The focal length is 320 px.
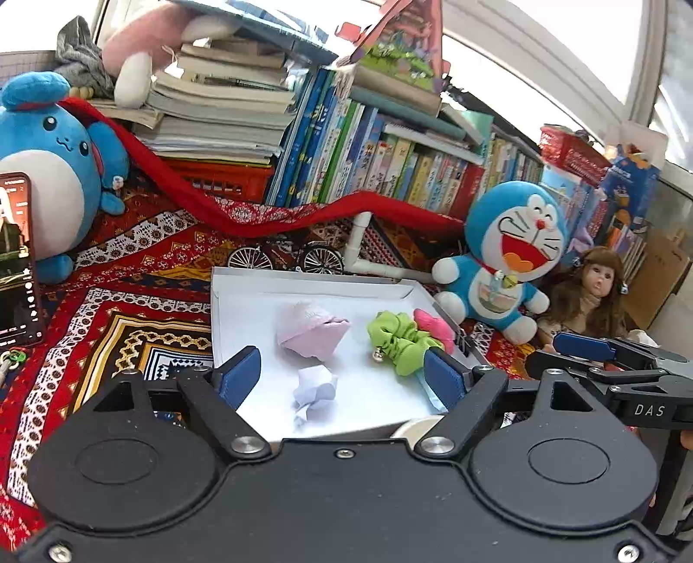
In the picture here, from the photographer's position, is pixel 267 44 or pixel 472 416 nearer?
pixel 472 416

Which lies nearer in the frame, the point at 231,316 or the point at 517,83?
the point at 231,316

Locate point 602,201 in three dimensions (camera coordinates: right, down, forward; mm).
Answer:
(714, -201, 667)

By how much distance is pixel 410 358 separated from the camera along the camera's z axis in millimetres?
327

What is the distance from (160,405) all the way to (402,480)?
7.6 cm

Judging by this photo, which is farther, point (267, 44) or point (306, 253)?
point (306, 253)

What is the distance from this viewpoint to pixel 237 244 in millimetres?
442

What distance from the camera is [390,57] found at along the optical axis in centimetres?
46.5

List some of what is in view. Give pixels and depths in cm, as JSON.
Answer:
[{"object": "pale pink cloth", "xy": [310, 329], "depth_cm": 30.6}, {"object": "patterned cloth", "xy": [143, 303], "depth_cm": 30.8}]

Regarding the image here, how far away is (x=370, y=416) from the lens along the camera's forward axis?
0.286 meters

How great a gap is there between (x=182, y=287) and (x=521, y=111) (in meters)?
0.855

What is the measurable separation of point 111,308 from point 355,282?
0.313 m

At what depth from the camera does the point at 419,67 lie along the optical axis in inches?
19.04

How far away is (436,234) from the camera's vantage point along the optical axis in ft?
1.719

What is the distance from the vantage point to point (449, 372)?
11.5cm

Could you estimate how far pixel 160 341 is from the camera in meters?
0.272

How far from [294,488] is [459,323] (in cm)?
44.7

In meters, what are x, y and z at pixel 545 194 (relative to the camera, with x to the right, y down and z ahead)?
(0.299, -0.119, 0.406)
